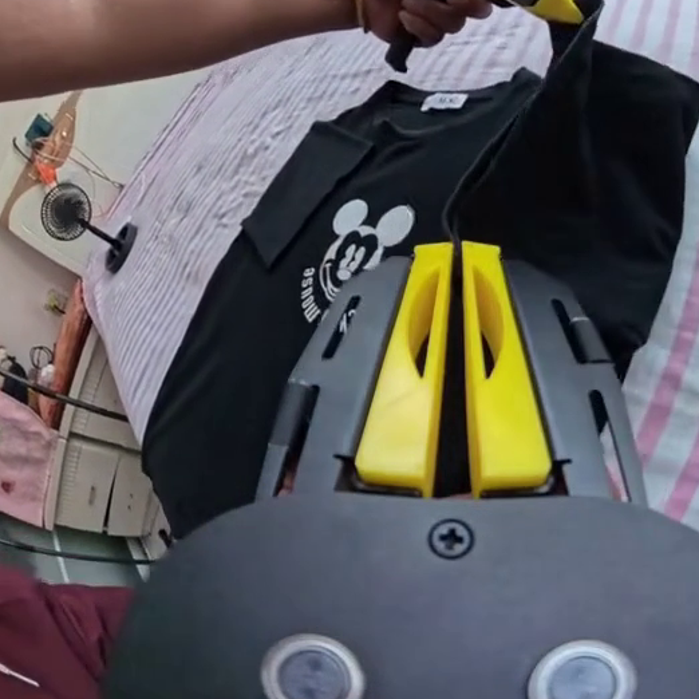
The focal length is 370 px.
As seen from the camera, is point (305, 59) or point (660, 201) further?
point (305, 59)

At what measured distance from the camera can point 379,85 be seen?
1.348ft

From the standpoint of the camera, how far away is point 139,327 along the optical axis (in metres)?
0.664

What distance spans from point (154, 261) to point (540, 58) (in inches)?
30.65

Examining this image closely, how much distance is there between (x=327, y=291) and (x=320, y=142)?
0.766 ft

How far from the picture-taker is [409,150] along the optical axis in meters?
0.321

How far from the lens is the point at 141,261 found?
803 mm

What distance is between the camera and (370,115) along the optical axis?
386 millimetres

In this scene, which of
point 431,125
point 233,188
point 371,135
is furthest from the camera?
point 233,188

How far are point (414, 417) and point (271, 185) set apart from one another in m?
0.483

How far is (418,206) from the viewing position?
0.293 meters

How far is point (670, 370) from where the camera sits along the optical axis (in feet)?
0.485

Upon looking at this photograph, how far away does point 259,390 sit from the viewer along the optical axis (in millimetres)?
366

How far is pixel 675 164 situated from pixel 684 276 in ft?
0.224

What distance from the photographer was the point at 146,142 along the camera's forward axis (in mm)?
1119

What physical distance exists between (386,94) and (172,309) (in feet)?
1.525

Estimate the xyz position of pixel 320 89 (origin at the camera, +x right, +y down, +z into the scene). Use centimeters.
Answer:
(-7.0, -41.5, 52.0)

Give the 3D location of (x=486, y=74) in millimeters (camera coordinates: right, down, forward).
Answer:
(126, -270, 283)

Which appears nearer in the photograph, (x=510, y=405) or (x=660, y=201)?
(x=510, y=405)

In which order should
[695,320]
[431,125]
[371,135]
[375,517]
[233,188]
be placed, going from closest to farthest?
[375,517] → [695,320] → [431,125] → [371,135] → [233,188]

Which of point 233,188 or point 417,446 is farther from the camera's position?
point 233,188

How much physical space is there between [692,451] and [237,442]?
0.361m

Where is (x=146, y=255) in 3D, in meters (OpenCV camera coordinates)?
(-0.469, -0.180, 0.791)
